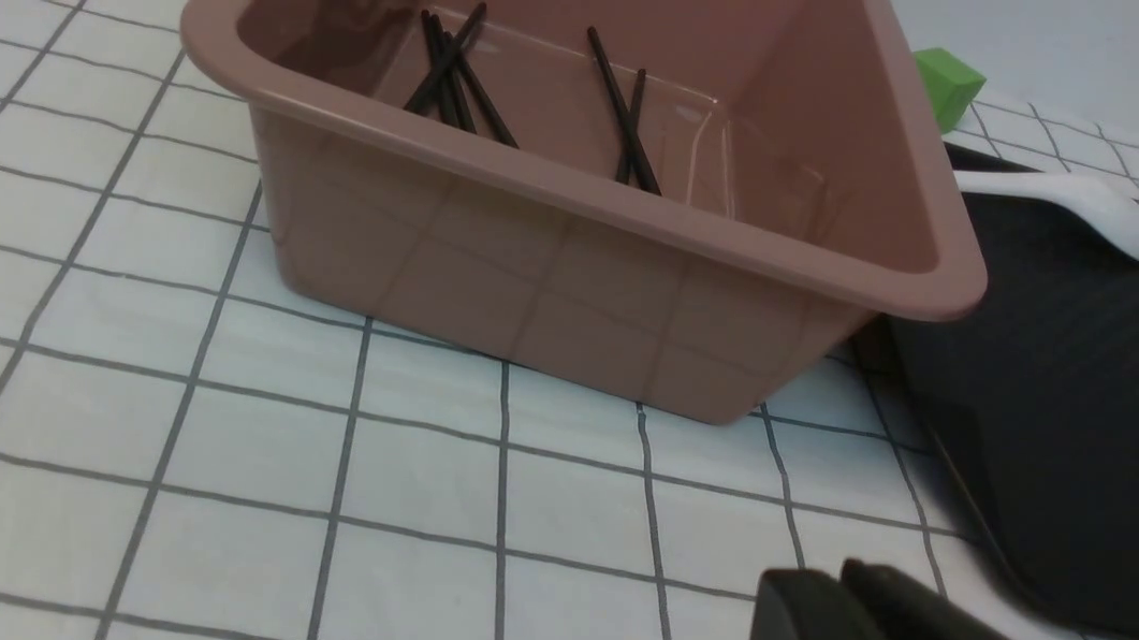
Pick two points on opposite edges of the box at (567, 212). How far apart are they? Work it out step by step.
Physical size: about 20.9 cm
Edge pixels: (268, 212), (966, 212)
Size in the image = 966 - 268 = 698 px
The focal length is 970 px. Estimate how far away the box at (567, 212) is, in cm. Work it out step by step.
Distance = focal length * physical size / size in the image = 970 * 20.9 / 698 = 29.0 cm
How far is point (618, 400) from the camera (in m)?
0.329
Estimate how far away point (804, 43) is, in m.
0.439
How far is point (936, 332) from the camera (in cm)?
38.9
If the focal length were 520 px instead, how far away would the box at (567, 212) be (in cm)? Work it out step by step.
Distance = focal length * physical size / size in the image = 520 * 20.9 / 698 = 15.6 cm
